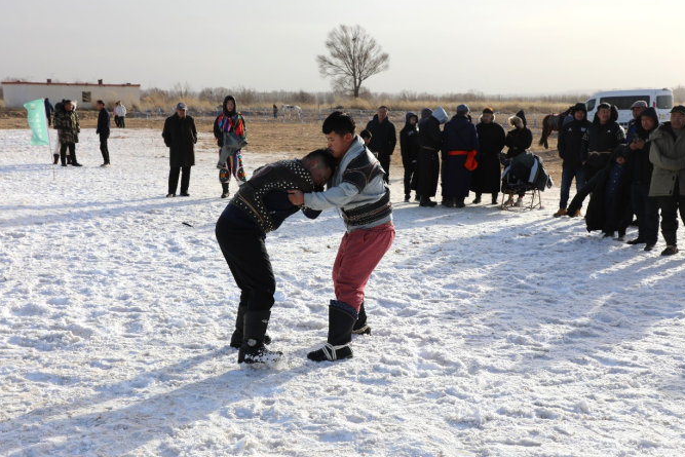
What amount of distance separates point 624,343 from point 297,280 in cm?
313

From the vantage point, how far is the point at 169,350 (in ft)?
14.7

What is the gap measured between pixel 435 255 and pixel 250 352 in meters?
3.80

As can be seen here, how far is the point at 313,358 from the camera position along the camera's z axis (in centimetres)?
430

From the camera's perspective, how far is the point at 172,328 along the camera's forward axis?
4.91 metres

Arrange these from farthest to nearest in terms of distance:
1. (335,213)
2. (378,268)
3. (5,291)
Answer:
(335,213) > (378,268) > (5,291)

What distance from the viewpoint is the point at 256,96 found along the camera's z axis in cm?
6243

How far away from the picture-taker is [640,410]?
139 inches

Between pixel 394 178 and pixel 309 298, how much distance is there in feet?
31.3

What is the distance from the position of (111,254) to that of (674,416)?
19.5 ft

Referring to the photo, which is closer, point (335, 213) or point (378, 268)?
point (378, 268)

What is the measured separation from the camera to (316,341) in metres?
4.72

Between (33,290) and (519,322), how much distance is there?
446 centimetres

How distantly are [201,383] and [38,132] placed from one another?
11.3 meters

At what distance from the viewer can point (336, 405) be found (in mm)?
3639

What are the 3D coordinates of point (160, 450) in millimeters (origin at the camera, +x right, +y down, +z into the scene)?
(-925, 1129, 3116)

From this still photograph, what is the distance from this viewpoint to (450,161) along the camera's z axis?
10.4 m

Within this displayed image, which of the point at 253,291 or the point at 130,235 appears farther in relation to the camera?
the point at 130,235

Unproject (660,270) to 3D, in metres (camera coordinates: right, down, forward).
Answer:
(3.41, 0.45, 6.60)

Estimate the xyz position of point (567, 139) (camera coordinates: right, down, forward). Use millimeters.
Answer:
(3494, -1388, 9547)

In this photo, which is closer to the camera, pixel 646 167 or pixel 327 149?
pixel 327 149

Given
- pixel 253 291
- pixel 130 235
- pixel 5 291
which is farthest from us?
pixel 130 235

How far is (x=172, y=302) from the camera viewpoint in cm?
554
